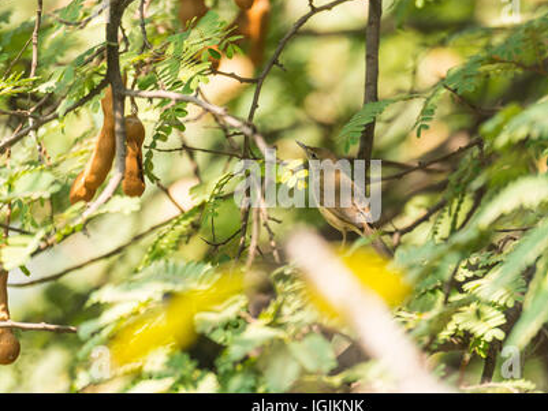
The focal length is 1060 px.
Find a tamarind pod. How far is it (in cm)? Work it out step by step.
Position in the image: (101, 148)
Endpoints: (94, 191), (110, 88)
Span in pixels = √((110 - 94)² + (191 - 88)²) = 104 px
Actual span ≈ 9.1 cm
Distance from the camera = focal length × actual span / span in pixels = 1060 × 9.1 / 104 = 92.8 cm
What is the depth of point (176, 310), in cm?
76.6
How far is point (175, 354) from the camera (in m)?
0.781
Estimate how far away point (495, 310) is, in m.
0.848
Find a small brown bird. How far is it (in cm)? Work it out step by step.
Position in the image: (339, 212)
Endpoints: (301, 142), (384, 256)
Span in pixels = √((384 - 301)² + (256 - 142)²) = 141 px
Actual span ≈ 12.2 cm
Distance from the camera = focal length × actual span / span in pixels = 1060 × 12.2 / 141 = 91.7 cm
